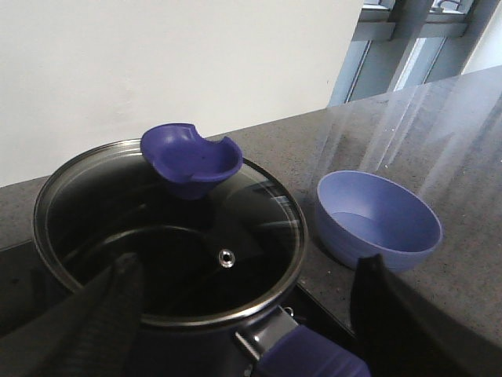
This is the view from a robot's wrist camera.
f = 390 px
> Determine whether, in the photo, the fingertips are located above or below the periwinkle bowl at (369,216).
Below.
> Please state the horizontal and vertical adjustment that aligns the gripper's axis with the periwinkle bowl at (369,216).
Right 16.0 centimetres; down 16.0 centimetres.
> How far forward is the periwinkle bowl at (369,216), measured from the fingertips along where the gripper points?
35.8 centimetres.
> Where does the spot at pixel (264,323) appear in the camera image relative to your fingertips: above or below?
Below.
